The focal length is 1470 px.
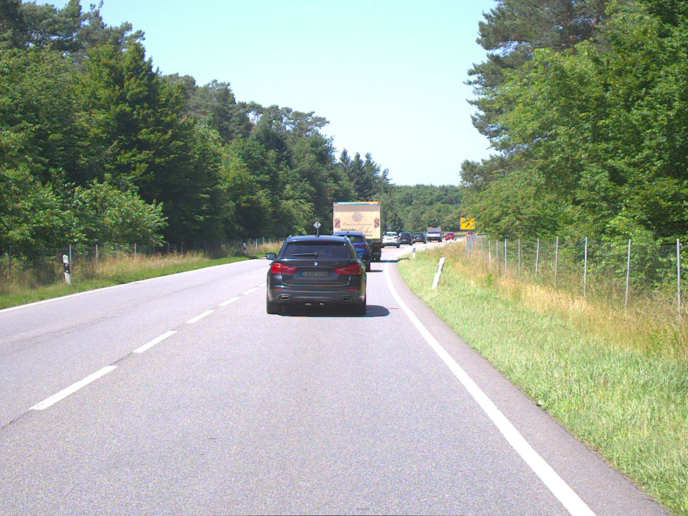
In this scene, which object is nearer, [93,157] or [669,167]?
[669,167]

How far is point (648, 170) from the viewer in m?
37.6

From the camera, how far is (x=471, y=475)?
30.8 ft

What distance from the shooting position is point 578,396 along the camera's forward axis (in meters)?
12.9

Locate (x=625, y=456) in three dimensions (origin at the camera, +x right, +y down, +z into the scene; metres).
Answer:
(1.91, 1.33, 10.00)

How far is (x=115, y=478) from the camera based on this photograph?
29.9 ft

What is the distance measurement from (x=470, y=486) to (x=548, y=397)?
4.42 metres

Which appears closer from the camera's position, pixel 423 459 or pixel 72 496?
pixel 72 496

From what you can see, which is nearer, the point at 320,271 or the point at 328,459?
the point at 328,459

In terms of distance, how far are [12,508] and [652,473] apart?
3955 millimetres

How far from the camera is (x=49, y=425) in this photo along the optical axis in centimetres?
1149

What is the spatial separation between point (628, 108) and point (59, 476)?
3255 centimetres

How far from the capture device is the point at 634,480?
9.26 metres

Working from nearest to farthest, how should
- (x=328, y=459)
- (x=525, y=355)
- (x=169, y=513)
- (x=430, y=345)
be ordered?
(x=169, y=513)
(x=328, y=459)
(x=525, y=355)
(x=430, y=345)

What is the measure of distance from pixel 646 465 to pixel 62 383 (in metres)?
7.10

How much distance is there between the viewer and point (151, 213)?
73579 millimetres

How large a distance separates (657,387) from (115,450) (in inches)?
220

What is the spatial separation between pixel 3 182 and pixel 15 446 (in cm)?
3868

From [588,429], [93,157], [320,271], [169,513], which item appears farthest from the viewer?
[93,157]

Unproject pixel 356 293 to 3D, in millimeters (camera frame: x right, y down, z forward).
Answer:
(225, 624, 25840)

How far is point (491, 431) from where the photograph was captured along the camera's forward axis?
1151cm

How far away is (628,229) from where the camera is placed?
4052 centimetres

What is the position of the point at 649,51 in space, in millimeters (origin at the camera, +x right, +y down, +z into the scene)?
(8670, -5818, 41889)
